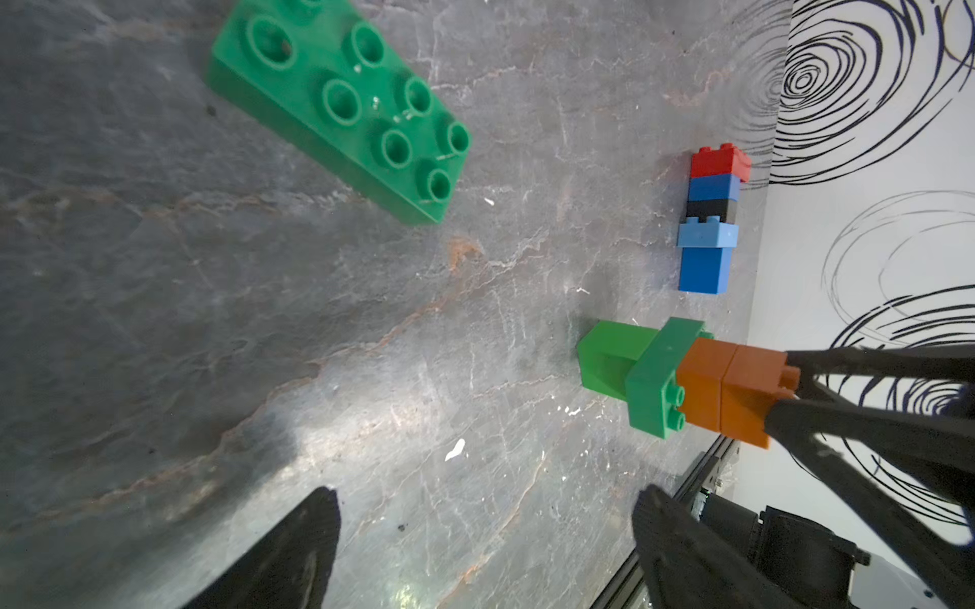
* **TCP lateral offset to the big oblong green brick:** Left: 3.5 centimetres.
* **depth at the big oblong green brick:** 8.4 centimetres.
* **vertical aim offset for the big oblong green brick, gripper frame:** Up: 9.3 centimetres.
